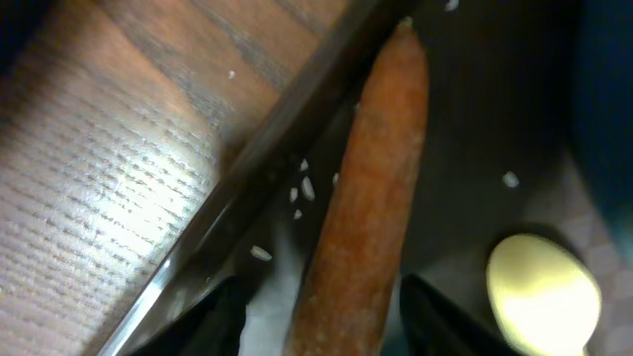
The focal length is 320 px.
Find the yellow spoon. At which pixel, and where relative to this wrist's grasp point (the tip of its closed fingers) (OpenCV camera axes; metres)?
(542, 292), offset (0.074, 0.003, 0.008)

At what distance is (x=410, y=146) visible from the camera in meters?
0.075

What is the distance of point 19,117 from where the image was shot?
78 millimetres

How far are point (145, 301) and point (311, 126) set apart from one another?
0.070 metres

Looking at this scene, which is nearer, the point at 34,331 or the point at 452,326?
the point at 452,326

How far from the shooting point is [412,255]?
10.2cm

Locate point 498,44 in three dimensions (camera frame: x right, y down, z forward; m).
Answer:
(0.050, -0.037, 0.089)

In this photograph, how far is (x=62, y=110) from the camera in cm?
7.9

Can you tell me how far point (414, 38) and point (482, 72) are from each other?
2.7cm

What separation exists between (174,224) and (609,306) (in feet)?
0.517

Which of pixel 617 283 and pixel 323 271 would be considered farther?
pixel 617 283

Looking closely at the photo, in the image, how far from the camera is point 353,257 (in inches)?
2.92

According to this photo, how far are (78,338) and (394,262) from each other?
96mm

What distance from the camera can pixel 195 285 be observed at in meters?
0.093

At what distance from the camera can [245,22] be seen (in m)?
0.080

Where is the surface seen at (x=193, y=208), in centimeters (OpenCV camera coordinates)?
(-3.5, 0.8, 9.0)

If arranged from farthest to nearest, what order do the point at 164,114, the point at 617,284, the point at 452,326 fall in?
the point at 617,284
the point at 164,114
the point at 452,326

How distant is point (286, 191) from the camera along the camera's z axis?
90 millimetres
